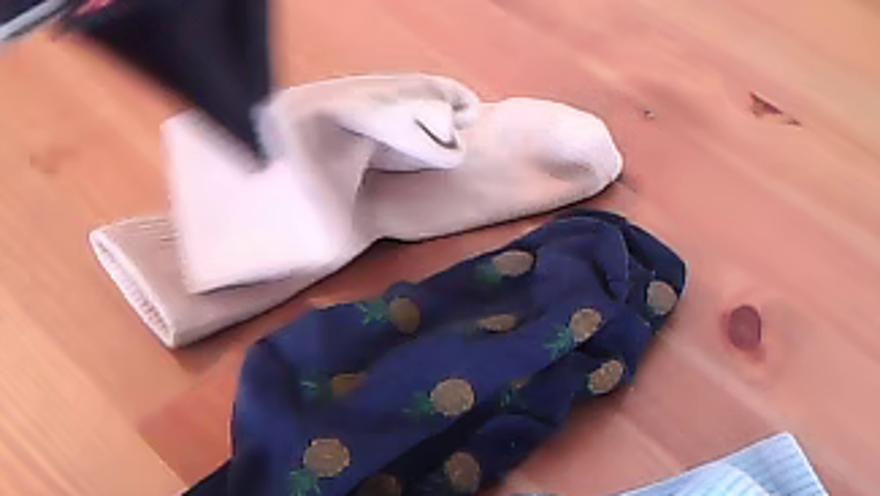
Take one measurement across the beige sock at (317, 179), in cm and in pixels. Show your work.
Real size ≈ 19.8 cm
Opposite edges: (100, 260), (535, 100)
Apparent size = sqrt((535 - 100)^2 + (260 - 100)^2) = 463 px
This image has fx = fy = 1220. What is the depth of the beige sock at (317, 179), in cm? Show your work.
Depth = focal length * real size / apparent size = 1220 * 19.8 / 463 = 52.2 cm
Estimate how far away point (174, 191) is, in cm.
48.9
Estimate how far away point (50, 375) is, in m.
0.470
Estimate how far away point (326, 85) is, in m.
0.508
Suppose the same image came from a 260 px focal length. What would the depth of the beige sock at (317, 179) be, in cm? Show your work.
Depth = focal length * real size / apparent size = 260 * 19.8 / 463 = 11.1 cm
